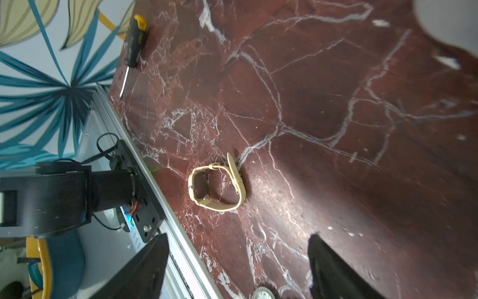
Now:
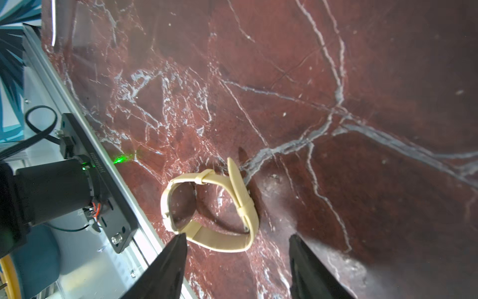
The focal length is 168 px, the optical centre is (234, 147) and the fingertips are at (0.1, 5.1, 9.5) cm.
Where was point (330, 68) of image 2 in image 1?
[274, 104]
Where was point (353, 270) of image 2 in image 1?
[296, 211]
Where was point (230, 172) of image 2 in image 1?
[229, 161]
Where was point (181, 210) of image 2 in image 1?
[199, 193]
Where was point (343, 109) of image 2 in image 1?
[282, 122]
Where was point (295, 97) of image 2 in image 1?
[261, 118]
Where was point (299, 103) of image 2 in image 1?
[263, 121]
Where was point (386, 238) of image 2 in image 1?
[308, 186]
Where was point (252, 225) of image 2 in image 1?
[240, 190]
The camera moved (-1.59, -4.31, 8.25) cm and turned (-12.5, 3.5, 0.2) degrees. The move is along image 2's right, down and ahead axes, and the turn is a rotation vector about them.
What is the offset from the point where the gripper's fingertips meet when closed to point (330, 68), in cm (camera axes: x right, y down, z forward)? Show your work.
Match in image 1: (274, 104)
Lens distortion: small
With the camera's turn undone = (274, 104) rotated by (12.5, -3.5, -0.2) degrees = (266, 63)
Shift in x = 266 - 330 = -64 px
Pixels from centre = 266 - 234 = 32 px
Depth = (focal length * move right - pixels from centre * move ahead) / shift = (168 * (-1.59) - 32 * 8.25) / (-64) = (-267.12 - 264) / (-64) = -531.12 / (-64) = 8.3 cm
Right of the camera ≈ 4.7 cm
Down from the camera ≈ -3.6 cm
Offset = (right, down, depth) - fingertips = (4.7, -3.6, 8.3) - (0.1, 5.1, 9.5) = (4.6, -8.7, -1.2) cm
Would the fingertips close on that exact spot? no
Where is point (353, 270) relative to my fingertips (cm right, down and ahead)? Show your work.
Match in image 1: (296, 211)
Lens distortion: small
With the camera's turn undone = (296, 211) rotated by (12.5, -3.5, -0.2) degrees = (282, 171)
Shift in y = 171 - 270 = -99 px
Pixels from centre = 171 - 147 = 24 px
Depth = (focal length * move down - pixels from centre * move ahead) / shift = (168 * (-4.31) - 24 * 8.25) / (-99) = (-724.08 - 198) / (-99) = -922.08 / (-99) = 9.3 cm
Right of the camera ≈ 6.6 cm
Down from the camera ≈ 6.4 cm
Offset = (right, down, depth) - fingertips = (6.6, 6.4, 9.3) - (0.1, 5.1, 9.5) = (6.5, 1.3, -0.2) cm
Would the fingertips close on that exact spot? no
